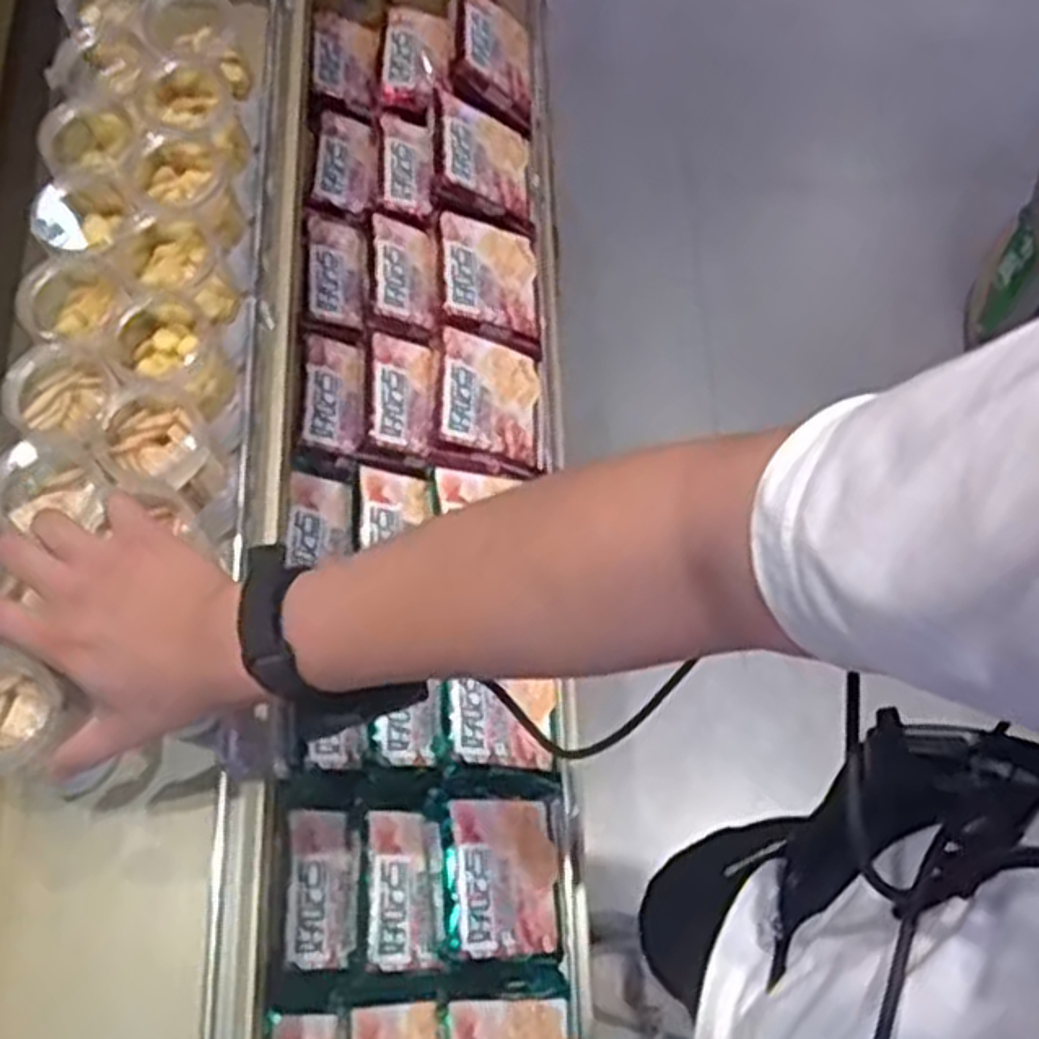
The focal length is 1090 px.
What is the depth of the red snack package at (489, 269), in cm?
111.7
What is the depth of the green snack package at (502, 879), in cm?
90.2
